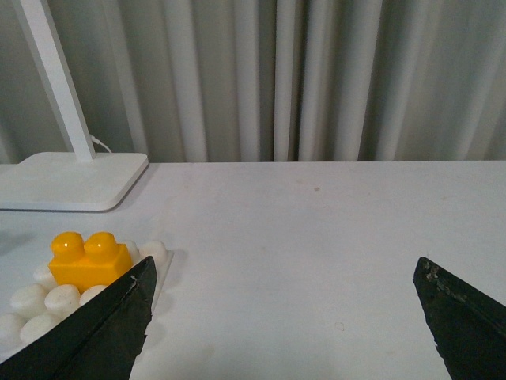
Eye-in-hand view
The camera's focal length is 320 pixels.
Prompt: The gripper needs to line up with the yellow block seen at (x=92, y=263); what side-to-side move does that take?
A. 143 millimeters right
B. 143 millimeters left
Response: B.

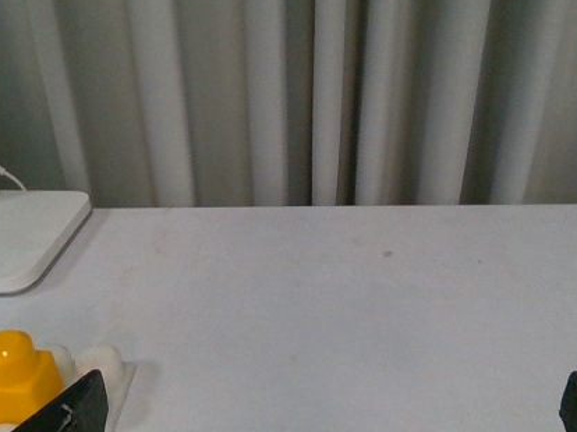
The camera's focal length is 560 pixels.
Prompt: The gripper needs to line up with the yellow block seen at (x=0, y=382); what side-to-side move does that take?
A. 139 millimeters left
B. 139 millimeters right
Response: A.

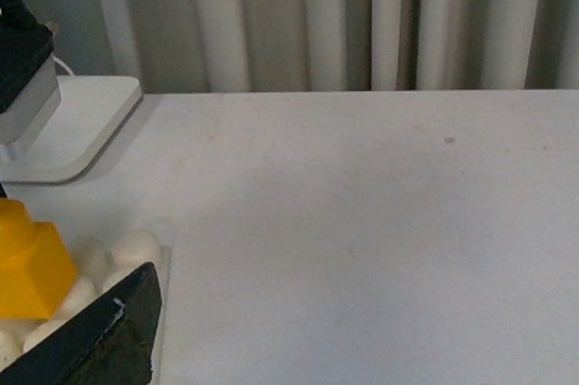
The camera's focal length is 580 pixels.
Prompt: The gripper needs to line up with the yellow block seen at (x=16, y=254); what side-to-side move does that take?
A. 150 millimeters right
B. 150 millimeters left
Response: B.

